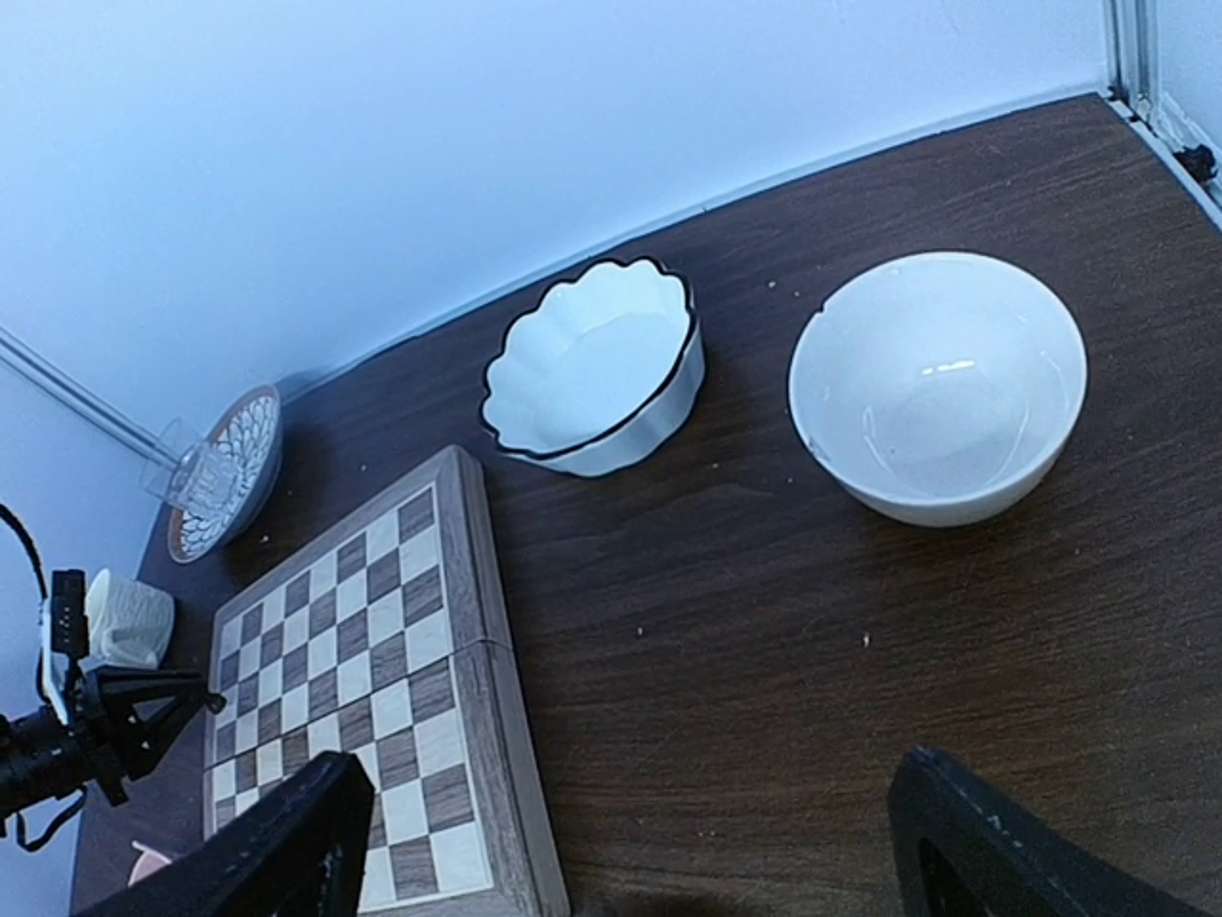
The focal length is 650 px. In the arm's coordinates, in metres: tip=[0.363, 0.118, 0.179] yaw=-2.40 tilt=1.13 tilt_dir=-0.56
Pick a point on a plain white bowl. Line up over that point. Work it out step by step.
Plain white bowl: pixel (936, 392)
Going straight down, the gripper lands at: (847, 826)
Error right in the image ≈ 0.076 m
Error up in the image ≈ 0.163 m
Image right, in the arm's axes = (cos(yaw), sin(yaw)) = (cos(-2.40), sin(-2.40)) = (-0.737, -0.675)
Image up, in the arm's axes = (-sin(yaw), cos(yaw)) = (0.675, -0.737)
Move = error right · image right + error up · image up = 0.076 · (-0.737, -0.675) + 0.163 · (0.675, -0.737) = (0.054, -0.171) m
Goal = tip + move = (0.363, 0.118) + (0.054, -0.171) = (0.417, -0.053) m
Distance to move = √(0.054² + (-0.171)²) = 0.179 m
Already lined up (within 0.02 m)? 0.179 ≥ 0.02, so no
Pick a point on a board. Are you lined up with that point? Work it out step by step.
Board: pixel (363, 669)
Going straight down, the gripper lands at: (847, 826)
Error right in the image ≈ -0.252 m
Error up in the image ≈ 0.095 m
Image right, in the arm's axes = (cos(yaw), sin(yaw)) = (cos(-2.40), sin(-2.40)) = (-0.737, -0.675)
Image up, in the arm's axes = (-sin(yaw), cos(yaw)) = (0.675, -0.737)
Move = error right · image right + error up · image up = -0.252 · (-0.737, -0.675) + 0.095 · (0.675, -0.737) = (0.250, 0.100) m
Goal = tip + move = (0.363, 0.118) + (0.250, 0.100) = (0.613, 0.218) m
Distance to move = √(0.250² + 0.100²) = 0.269 m
Lined up (within 0.02 m)? 0.269 ≥ 0.02, so no
